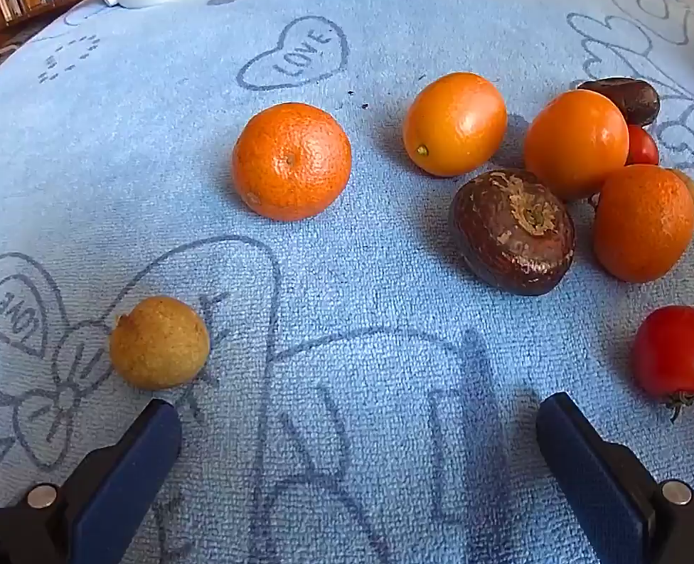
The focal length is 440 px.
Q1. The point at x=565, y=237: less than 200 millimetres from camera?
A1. Yes

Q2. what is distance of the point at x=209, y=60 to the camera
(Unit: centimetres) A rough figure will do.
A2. 22 centimetres

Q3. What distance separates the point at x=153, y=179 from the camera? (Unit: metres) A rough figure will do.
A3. 0.17 metres

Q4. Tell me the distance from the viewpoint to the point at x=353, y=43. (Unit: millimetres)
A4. 219 millimetres

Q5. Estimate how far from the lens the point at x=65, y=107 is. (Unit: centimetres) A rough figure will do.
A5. 21 centimetres

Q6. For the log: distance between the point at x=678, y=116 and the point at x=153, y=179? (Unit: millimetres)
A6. 269 millimetres

